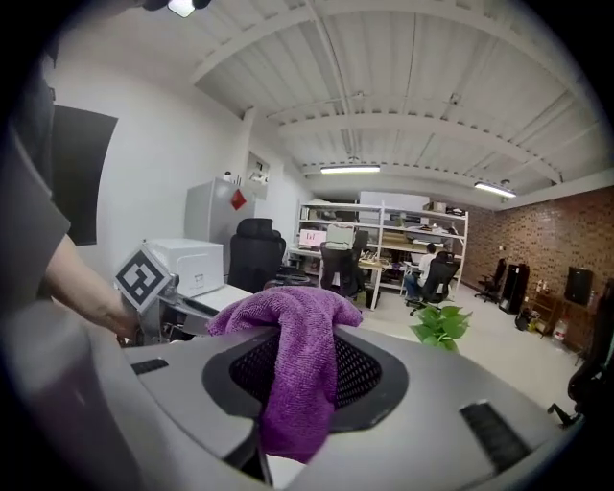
Question: Depth reading at the spot at pixel column 202, row 166, in m? Leave out the unit.
Answer: 1.27

Question: What's the depth to the spot at pixel column 295, row 232, in m? Leave out the unit.
Answer: 3.50

Question: Range to the spot at pixel column 429, row 299, in m? Leave out the unit.
Answer: 1.78

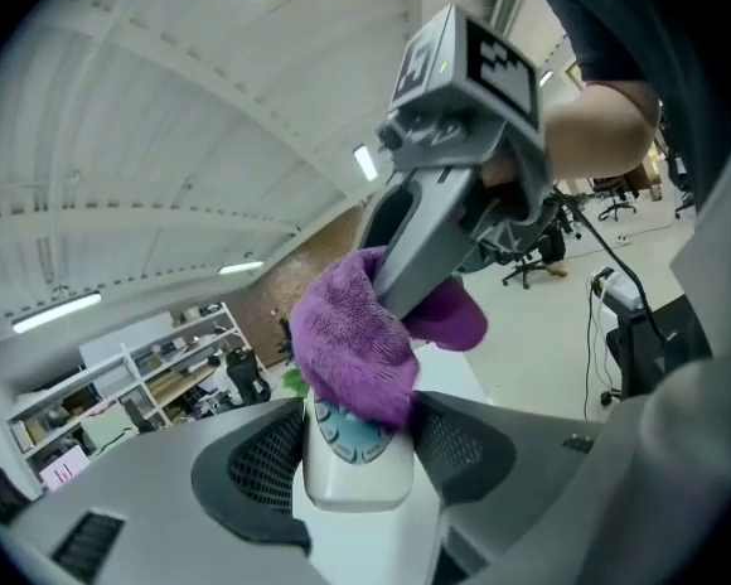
Question: Depth reading at the spot at pixel column 340, row 221, in m? Leave out the unit.
Answer: 4.34

Question: What's the depth to the spot at pixel column 323, row 221, in m? Leave out the unit.
Answer: 4.32

Question: Range to the spot at pixel column 266, row 312, in m? Leave out the unit.
Answer: 5.03

